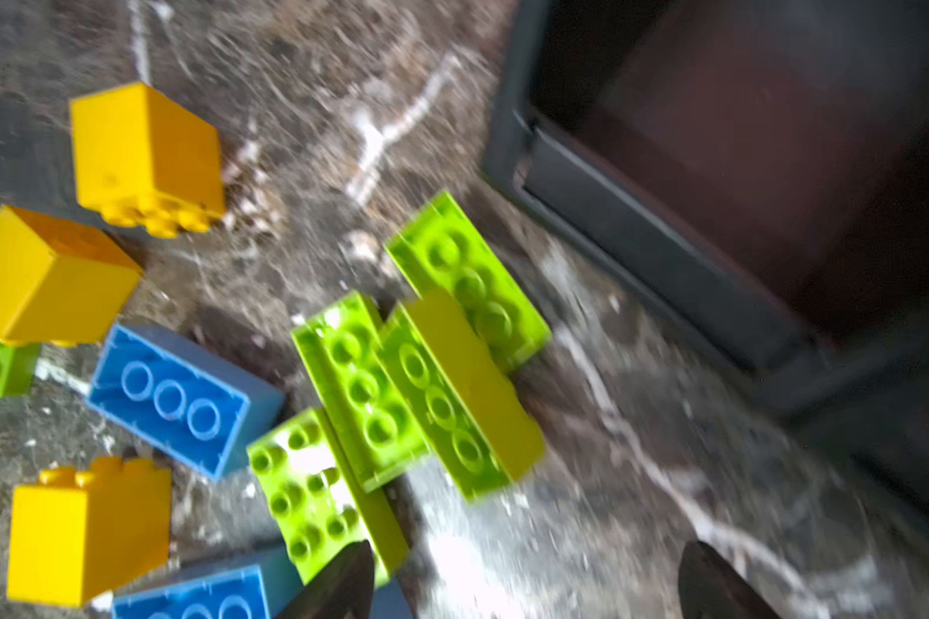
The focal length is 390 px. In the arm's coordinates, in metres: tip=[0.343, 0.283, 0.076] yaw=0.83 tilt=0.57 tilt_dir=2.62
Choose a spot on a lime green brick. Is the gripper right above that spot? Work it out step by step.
Lime green brick: pixel (442, 255)
Where the gripper would land: (539, 490)
Error right in the picture: about -0.035 m
Error up in the picture: about 0.084 m
Picture right, in the arm's axes = (cos(yaw), sin(yaw)) = (cos(0.83), sin(0.83)) = (0.675, 0.738)
Picture up, in the arm's axes = (-sin(yaw), cos(yaw)) = (-0.738, 0.675)
Move = error right * picture right + error up * picture up = -0.035 * (0.675, 0.738) + 0.084 * (-0.738, 0.675) = (-0.086, 0.031) m
Target = tip + move = (0.343, 0.283) + (-0.086, 0.031) = (0.257, 0.314) m
Distance to move = sqrt((-0.086)^2 + 0.031^2) = 0.091 m
Lined up (within 0.02 m)? 0.091 >= 0.02, so no
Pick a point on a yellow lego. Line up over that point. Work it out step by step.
Yellow lego: pixel (145, 147)
Where the gripper would land: (539, 490)
Error right in the picture: about -0.140 m
Error up in the picture: about 0.119 m
Picture right, in the arm's axes = (cos(yaw), sin(yaw)) = (cos(0.83), sin(0.83)) = (0.675, 0.738)
Picture up, in the arm's axes = (-sin(yaw), cos(yaw)) = (-0.738, 0.675)
Move = error right * picture right + error up * picture up = -0.140 * (0.675, 0.738) + 0.119 * (-0.738, 0.675) = (-0.182, -0.023) m
Target = tip + move = (0.343, 0.283) + (-0.182, -0.023) = (0.161, 0.260) m
Distance to move = sqrt((-0.182)^2 + (-0.023)^2) = 0.183 m
Lined up already (within 0.02 m)? 0.183 >= 0.02, so no
